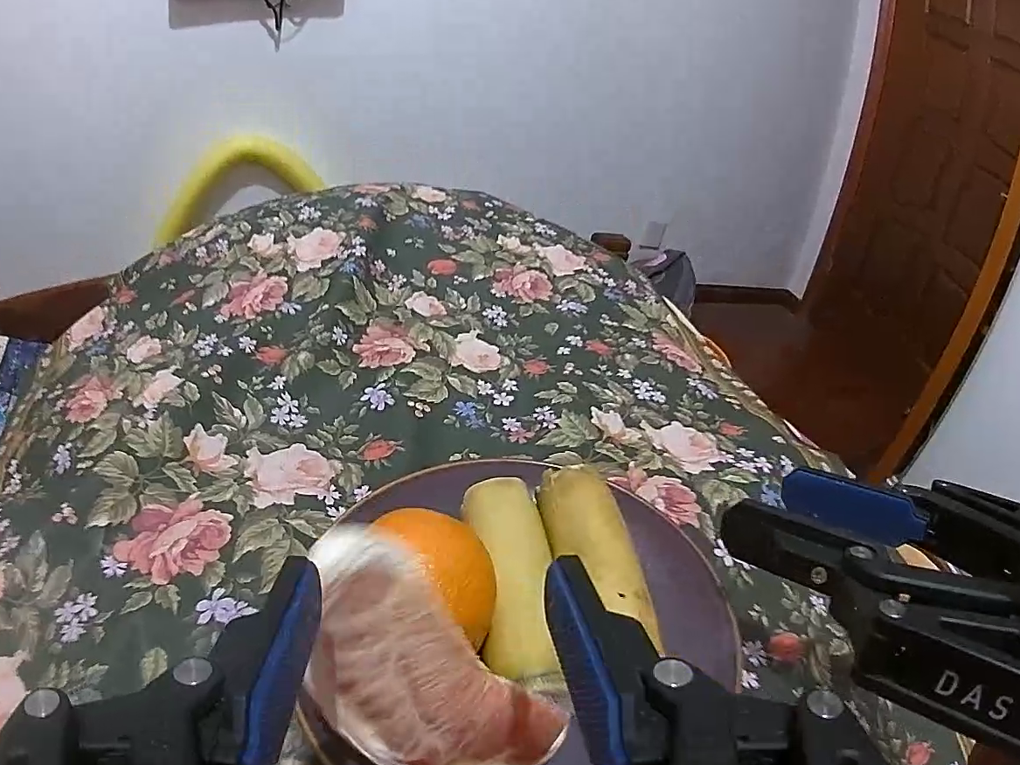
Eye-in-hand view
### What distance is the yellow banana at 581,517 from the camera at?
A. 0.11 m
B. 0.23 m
B. 0.23 m

